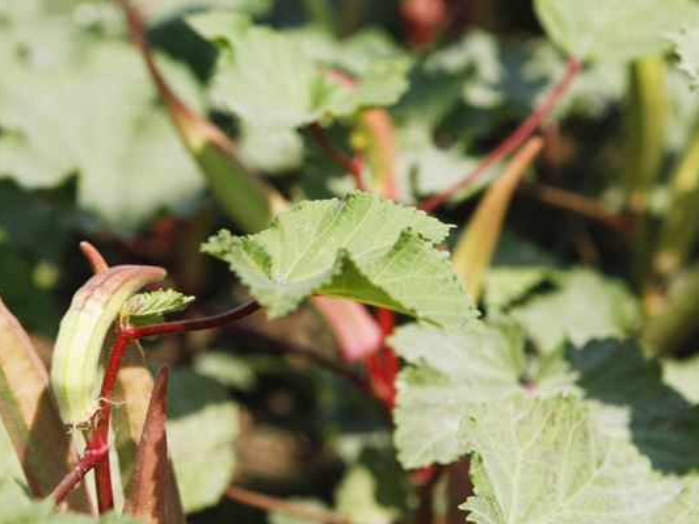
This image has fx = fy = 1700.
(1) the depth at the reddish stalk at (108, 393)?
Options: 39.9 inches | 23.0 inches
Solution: 23.0 inches
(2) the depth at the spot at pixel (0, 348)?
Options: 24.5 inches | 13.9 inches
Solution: 24.5 inches
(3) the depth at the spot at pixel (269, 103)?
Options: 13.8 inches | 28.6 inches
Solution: 28.6 inches
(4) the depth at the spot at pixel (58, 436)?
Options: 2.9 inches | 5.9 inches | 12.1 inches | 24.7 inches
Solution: 24.7 inches
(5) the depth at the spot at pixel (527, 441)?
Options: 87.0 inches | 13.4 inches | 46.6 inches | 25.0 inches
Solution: 25.0 inches
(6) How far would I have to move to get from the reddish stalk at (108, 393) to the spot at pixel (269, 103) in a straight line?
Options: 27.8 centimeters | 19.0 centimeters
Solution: 19.0 centimeters
